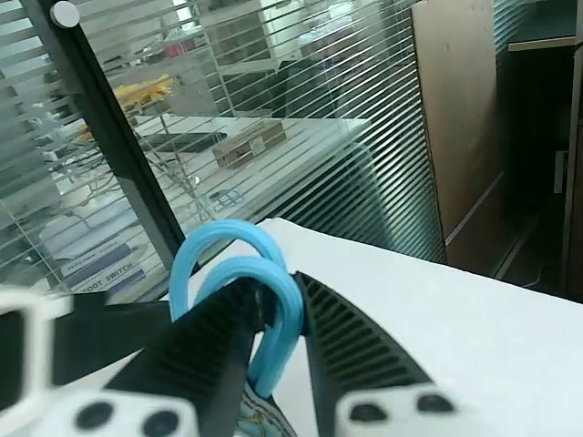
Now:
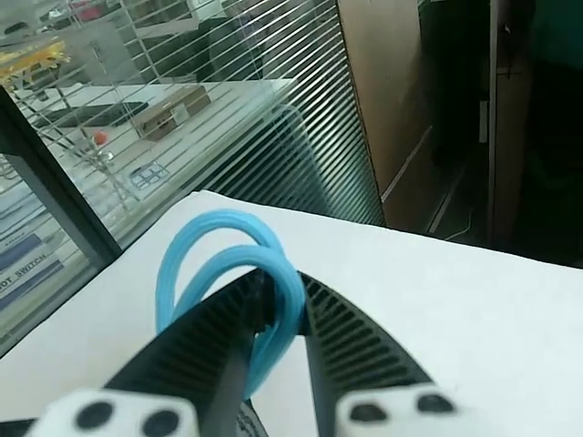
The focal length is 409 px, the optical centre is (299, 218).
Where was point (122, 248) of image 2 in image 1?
[198, 264]
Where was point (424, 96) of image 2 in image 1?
[497, 142]
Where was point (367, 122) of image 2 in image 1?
[437, 164]
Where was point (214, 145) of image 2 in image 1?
[288, 177]
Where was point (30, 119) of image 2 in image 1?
[139, 144]
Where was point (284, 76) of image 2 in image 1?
[359, 117]
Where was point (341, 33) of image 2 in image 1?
[417, 78]
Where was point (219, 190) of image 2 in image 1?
[291, 218]
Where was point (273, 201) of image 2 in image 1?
[339, 233]
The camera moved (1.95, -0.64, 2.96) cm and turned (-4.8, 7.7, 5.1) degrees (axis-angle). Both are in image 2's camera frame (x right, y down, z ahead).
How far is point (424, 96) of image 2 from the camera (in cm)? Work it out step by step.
Same point in image 1: (497, 142)
Lens distortion: small
With the camera's turn undone = (497, 142) rotated by (4.8, -7.7, -5.1) degrees = (428, 96)
Parallax in x = 428 - 424 = 4 px, too small to triangulate
Depth by eye: about 147.7 cm
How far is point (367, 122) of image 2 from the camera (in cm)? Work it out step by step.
Same point in image 1: (437, 164)
Lens distortion: small
With the camera's turn undone = (437, 164) rotated by (4.8, -7.7, -5.1) degrees = (373, 122)
Parallax in x = 373 - 367 = 6 px, too small to triangulate
Depth by eye: about 122.0 cm
